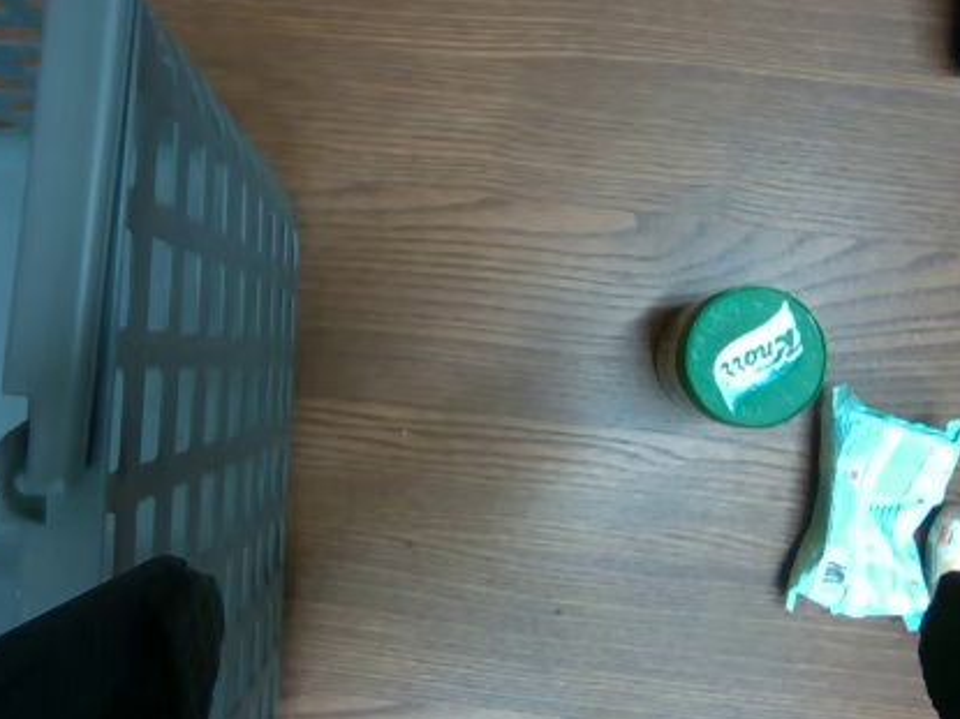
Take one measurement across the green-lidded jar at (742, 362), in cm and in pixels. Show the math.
True size ≈ 6.1 cm
Edges: (742, 290), (742, 426)
Size in pixels = 426 − 290 = 136 px
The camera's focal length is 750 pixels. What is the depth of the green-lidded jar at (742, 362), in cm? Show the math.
Depth = focal length × true size ÷ size in pixels = 750 × 6.1 ÷ 136 = 33.6 cm
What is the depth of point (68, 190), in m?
0.148
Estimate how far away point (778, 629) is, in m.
0.421
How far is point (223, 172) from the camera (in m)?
0.258
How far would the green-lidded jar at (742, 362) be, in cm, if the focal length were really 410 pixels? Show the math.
Depth = focal length × true size ÷ size in pixels = 410 × 6.1 ÷ 136 = 18.4 cm
